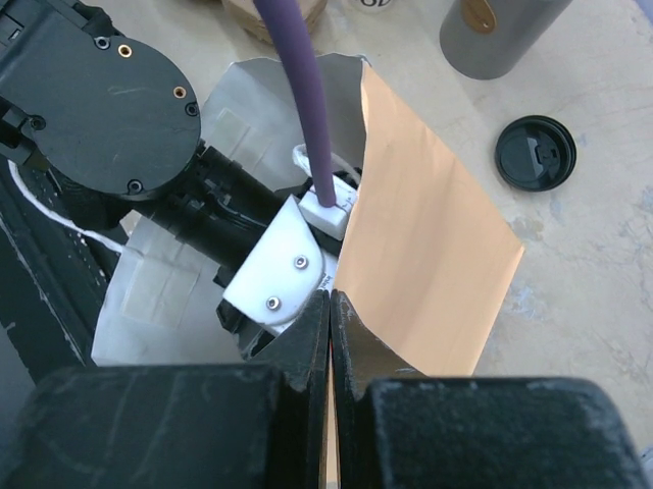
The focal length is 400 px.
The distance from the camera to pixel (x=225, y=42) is 472 mm.
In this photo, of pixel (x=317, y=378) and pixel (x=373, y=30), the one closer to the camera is pixel (x=317, y=378).
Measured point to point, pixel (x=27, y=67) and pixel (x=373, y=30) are 441 mm apart.
